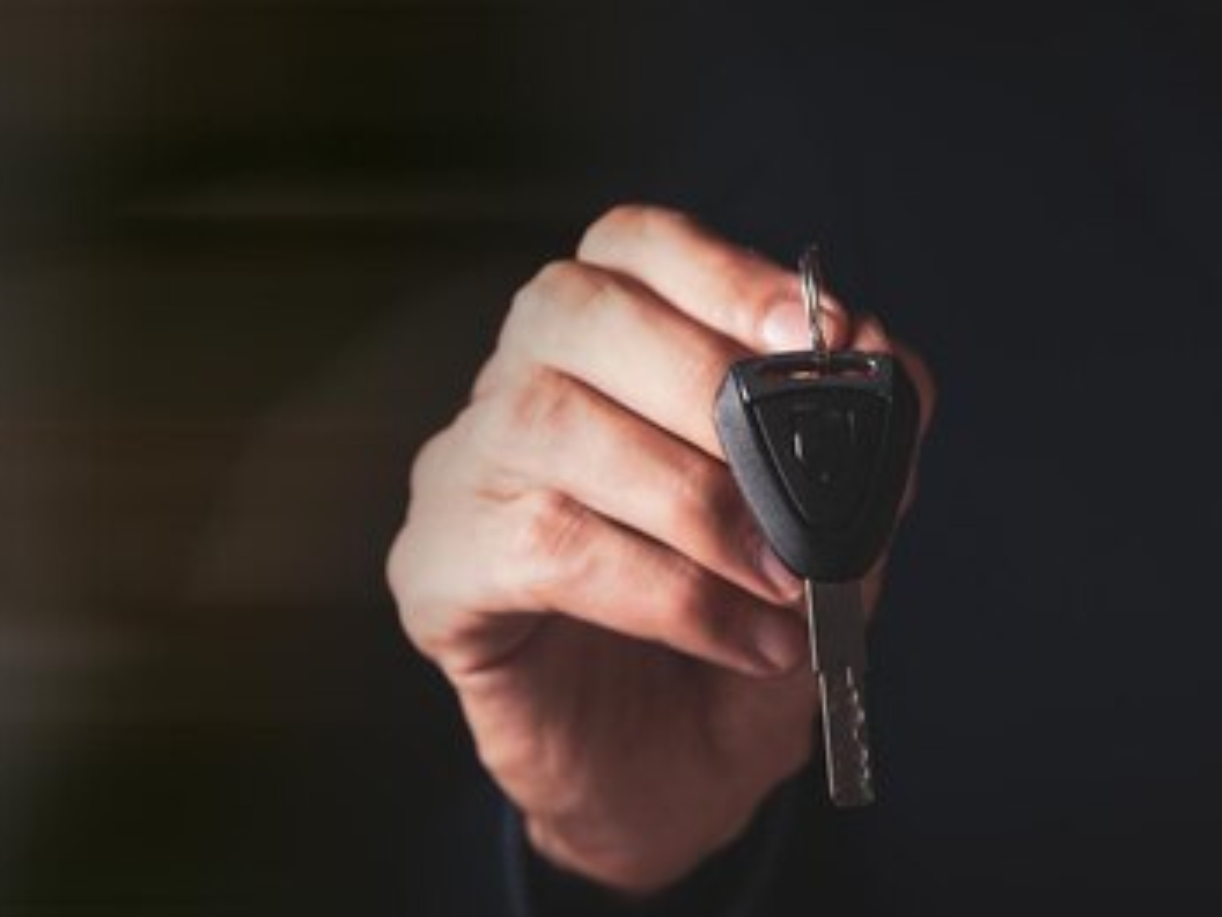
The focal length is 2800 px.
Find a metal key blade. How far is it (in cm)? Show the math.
Position in the image: (841, 686)
Edges: (827, 581), (852, 804)
Size in the image = √((852 - 827)² + (804 - 581)²) = 224 px
True size ≈ 4.0 cm
Depth = focal length · true size / size in the image = 2800 · 4.0 / 224 = 50.0 cm
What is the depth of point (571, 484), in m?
0.52
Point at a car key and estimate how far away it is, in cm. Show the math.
Position in the image: (827, 498)
Edges: (807, 255), (848, 804)
Size in the image = √((848 - 807)² + (804 - 255)²) = 551 px
True size ≈ 9.7 cm
Depth = focal length · true size / size in the image = 2800 · 9.7 / 551 = 49.3 cm
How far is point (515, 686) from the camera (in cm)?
60.5
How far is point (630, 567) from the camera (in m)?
0.52
